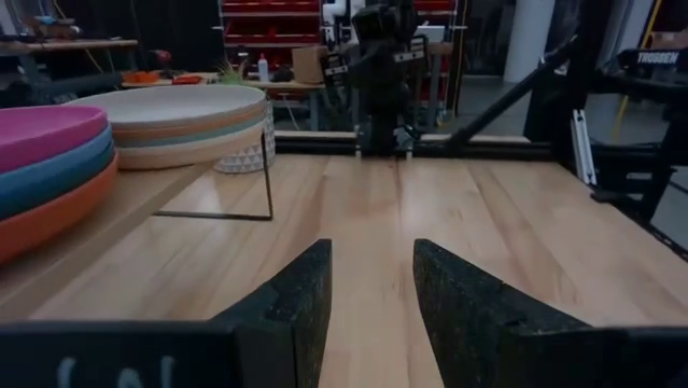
**How far back from the lens is pixel <294, 274>?**
0.080 metres

**Is pixel <144, 78> set back farther from the camera than pixel <158, 295>? (Y/N)**
Y

**i need the depth for pixel <302, 246>**
0.445 metres

**Is pixel <166, 149> more remote from the camera than pixel <330, 77>? (Y/N)**
N

**How far is pixel <302, 246> away from pixel <166, 149>?**
0.219 metres

**How far from the camera would you say pixel <407, 27> is?**
0.580 metres

